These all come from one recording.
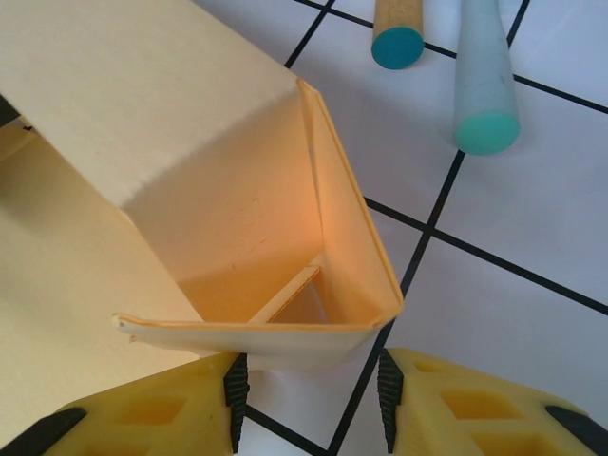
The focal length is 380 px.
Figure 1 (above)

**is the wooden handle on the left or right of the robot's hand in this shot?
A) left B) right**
B

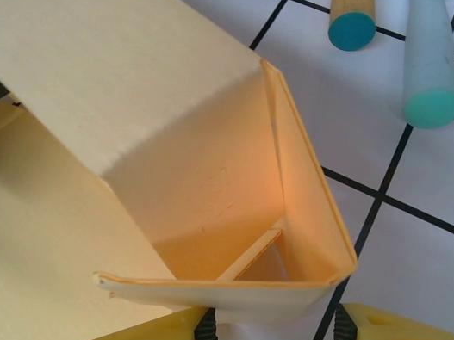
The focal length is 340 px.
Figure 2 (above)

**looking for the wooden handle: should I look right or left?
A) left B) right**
B

